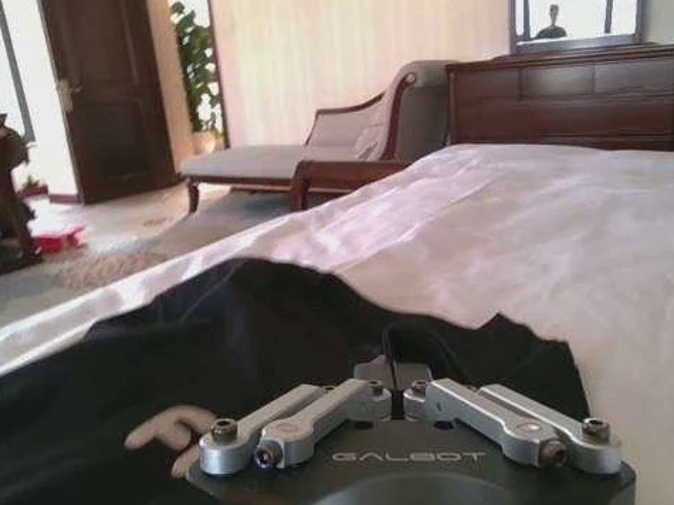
Report the point-to-point distance between the point at (212,345) and the point at (83,60). Give it in centimetres.
=> 474.1
Please give distance of the point at (24,97) from the point at (639,226). Give it in centimetres.
=> 503.7
Which is the closer of the two, the point at (21,429) or the point at (83,60)?
=> point at (21,429)
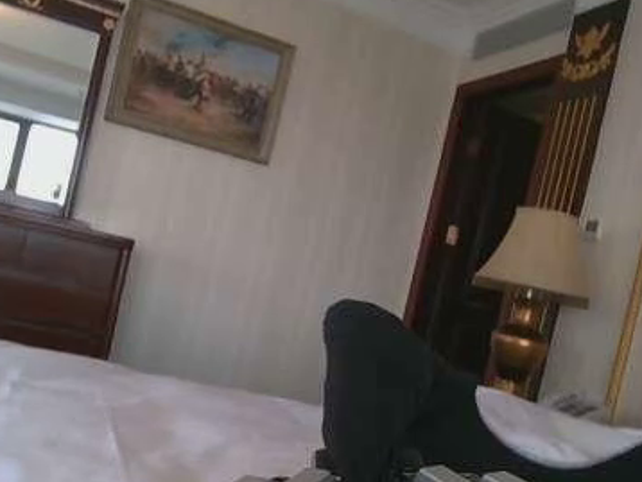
Report the point-to-point distance between the point at (294,454) and the point at (241,137). Give it in centimetres.
=> 266.3
Please give distance of the point at (425,117) from the point at (122,4). Give it in centimetres.
=> 164.7
Which is the closer of the two, the point at (320,117) or the point at (294,454)?
=> point at (294,454)
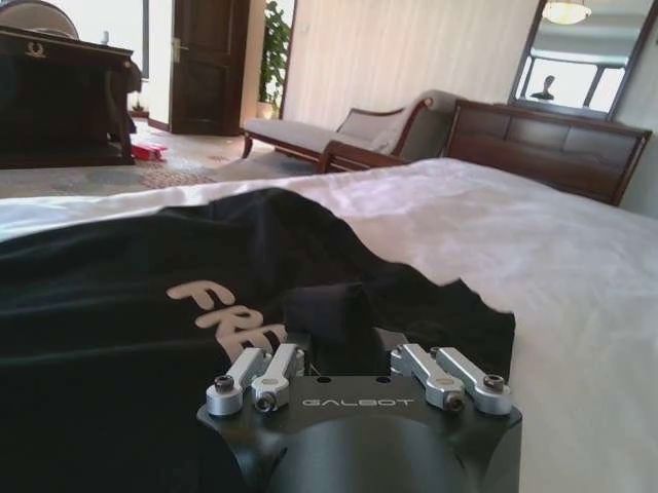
Report the point-to-point distance between the point at (47,345) and the point at (438,402). Give it in centimetres.
=> 24.3
Please give distance of the point at (62,459) from the point at (92,191). Give it in centimetres.
=> 259.3
Which is the closer of the two, the point at (115,274) or the point at (438,402)?
=> point at (438,402)
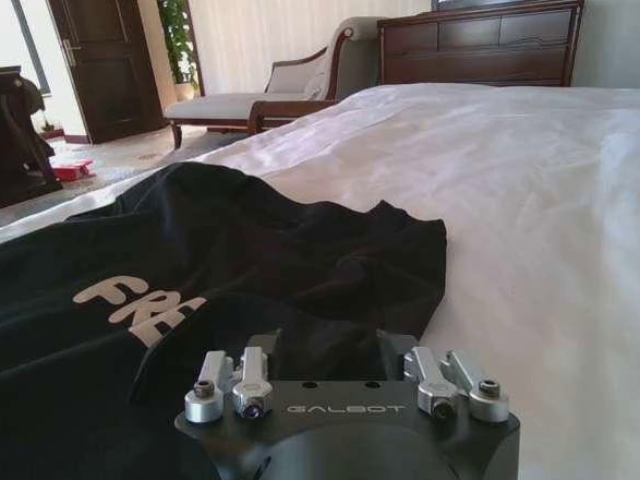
Report the point-to-point distance between the point at (330,264) and the point at (520,61). Give it in centimetres.
=> 262.9
Please give distance of the point at (581,460) from the point at (454,112). Give it in centimetres.
=> 79.3
Which is the closer of the two, the point at (257,4) or the point at (520,61)?
=> point at (520,61)
